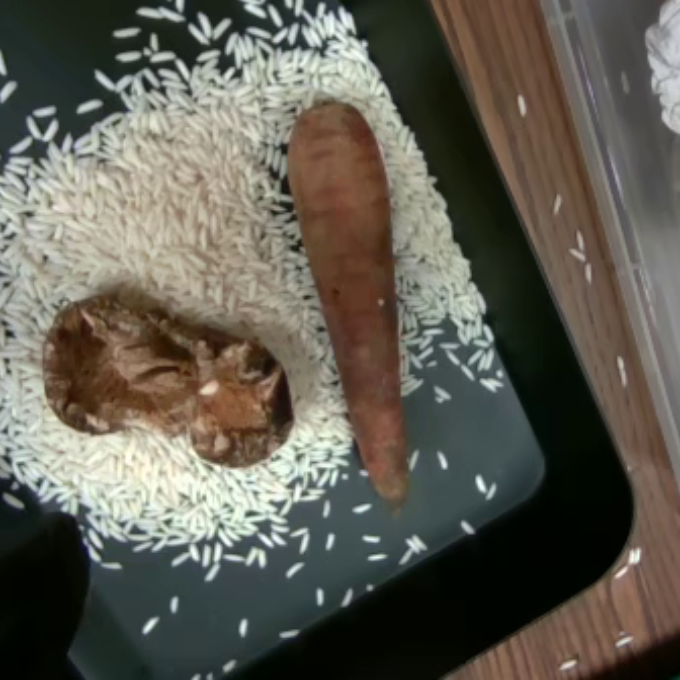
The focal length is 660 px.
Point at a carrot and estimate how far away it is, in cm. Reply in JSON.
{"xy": [334, 162], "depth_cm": 17.3}
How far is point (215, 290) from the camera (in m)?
0.188
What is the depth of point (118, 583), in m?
0.203
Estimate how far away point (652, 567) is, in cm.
25.2
